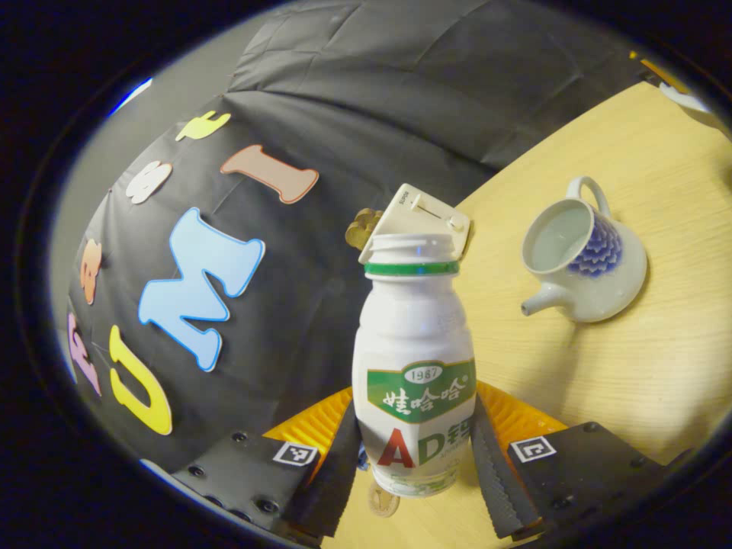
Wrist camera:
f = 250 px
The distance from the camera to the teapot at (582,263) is 0.099m.
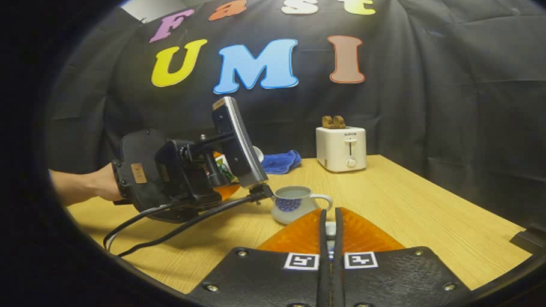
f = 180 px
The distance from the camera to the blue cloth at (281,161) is 0.649m.
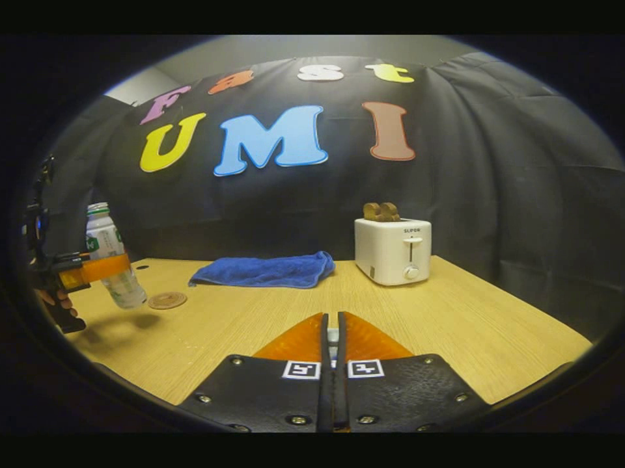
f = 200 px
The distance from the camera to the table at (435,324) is 0.240m.
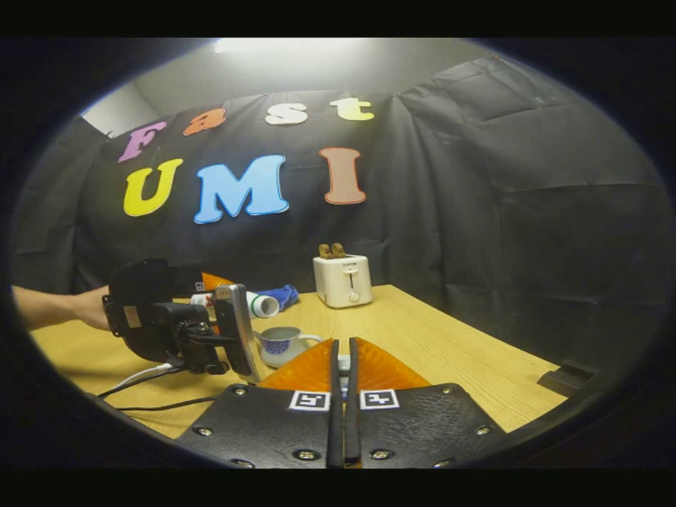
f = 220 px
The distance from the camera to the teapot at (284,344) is 0.268m.
